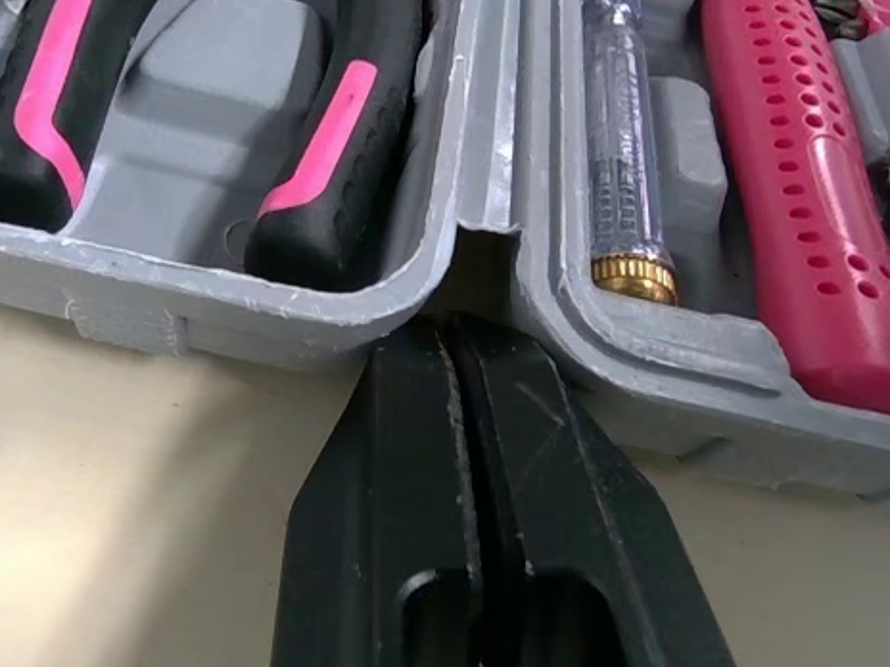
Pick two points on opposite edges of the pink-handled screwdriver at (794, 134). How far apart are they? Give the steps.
True span ≈ 2.1 cm
Edge pixels: (729, 159), (851, 114)
Span in pixels = √((851 - 729)² + (159 - 114)²) = 130 px
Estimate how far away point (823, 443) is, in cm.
8.1
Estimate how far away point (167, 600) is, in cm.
8.0
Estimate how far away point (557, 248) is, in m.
0.085
